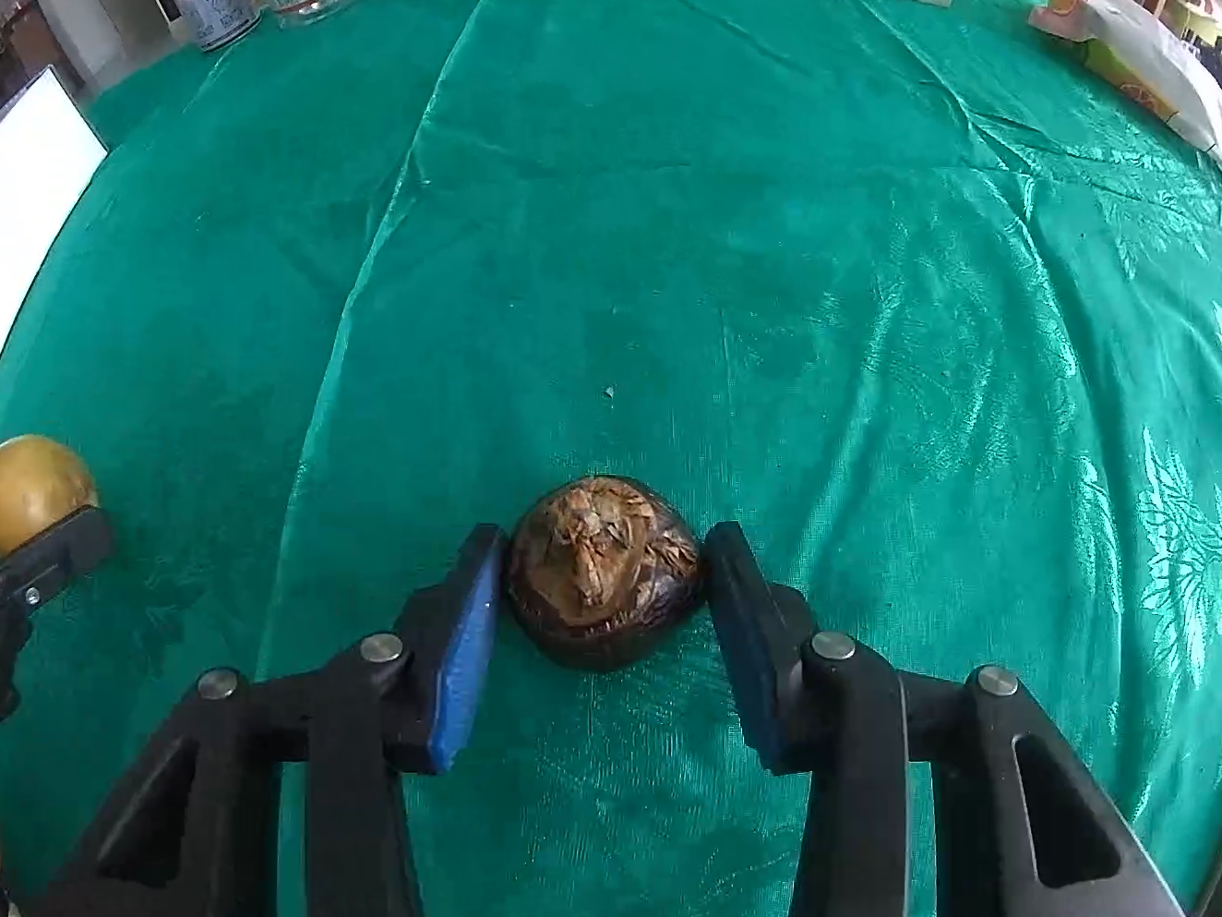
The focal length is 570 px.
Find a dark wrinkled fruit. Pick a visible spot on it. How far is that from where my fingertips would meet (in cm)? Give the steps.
Where the fingertips would meet: pixel (608, 550), depth ≈ 12.9 cm
Dark wrinkled fruit: pixel (602, 560), depth ≈ 10.1 cm
Forward = object depth − fingertip depth = 10.1 − 12.9 = -2.8 cm
Right of the fingertips ≈ -0.1 cm
Down from the fingertips ≈ -0.6 cm
Distance = √(forward² + right² + down²) = √((-2.8)² + (-0.1)² + (-0.6)²) = 2.9 cm
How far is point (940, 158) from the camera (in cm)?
18.2
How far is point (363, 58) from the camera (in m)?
0.26
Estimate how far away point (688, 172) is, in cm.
18.5
